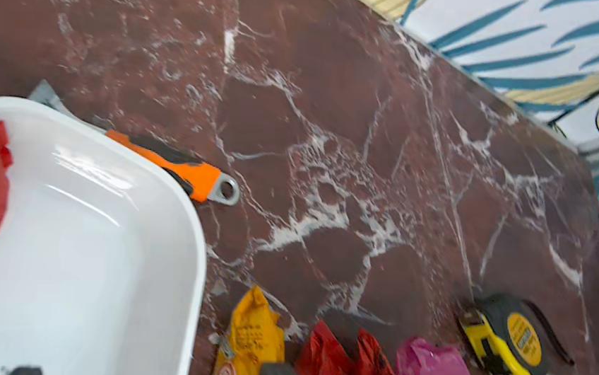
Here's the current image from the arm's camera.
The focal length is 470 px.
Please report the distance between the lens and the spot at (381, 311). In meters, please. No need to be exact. ~0.47 meters.
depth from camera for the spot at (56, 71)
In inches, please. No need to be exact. ~12 inches.
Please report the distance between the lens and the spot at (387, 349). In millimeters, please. ~465 millimeters.
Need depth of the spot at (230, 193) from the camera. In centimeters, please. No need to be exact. ~38 centimeters.
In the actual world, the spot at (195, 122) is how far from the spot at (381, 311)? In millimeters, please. ~226 millimeters.
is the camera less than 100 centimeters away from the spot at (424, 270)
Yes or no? Yes.
